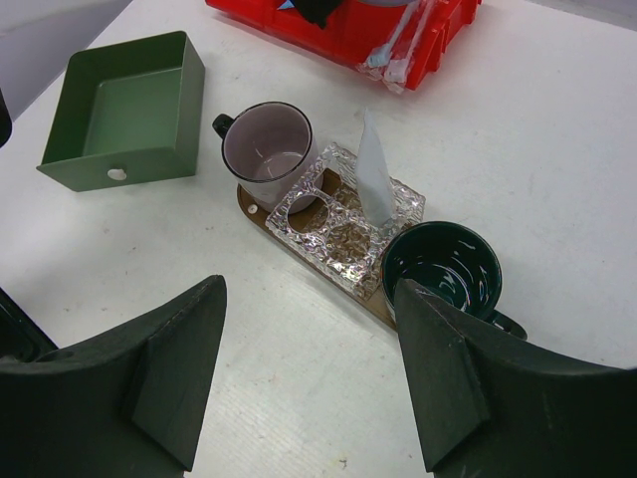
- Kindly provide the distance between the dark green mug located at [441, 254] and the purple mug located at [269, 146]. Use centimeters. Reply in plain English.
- Around 21.8 cm, point to point.
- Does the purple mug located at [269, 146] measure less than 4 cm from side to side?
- No
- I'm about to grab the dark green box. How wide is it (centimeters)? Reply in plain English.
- I'd put it at 19.7 cm.
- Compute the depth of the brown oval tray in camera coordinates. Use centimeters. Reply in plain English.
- 34.3 cm.
